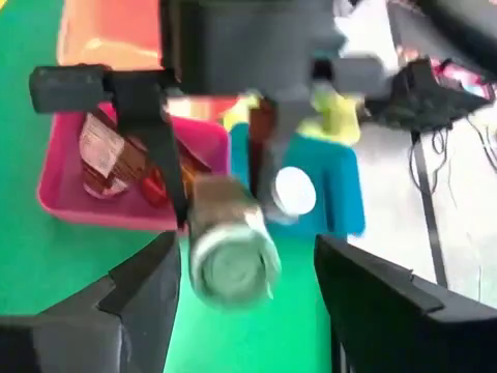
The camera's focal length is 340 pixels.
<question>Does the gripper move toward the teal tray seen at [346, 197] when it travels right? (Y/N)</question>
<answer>Y</answer>
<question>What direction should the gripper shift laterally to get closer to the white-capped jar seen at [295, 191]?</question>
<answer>right</answer>
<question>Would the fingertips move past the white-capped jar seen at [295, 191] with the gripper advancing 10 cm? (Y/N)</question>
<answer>N</answer>
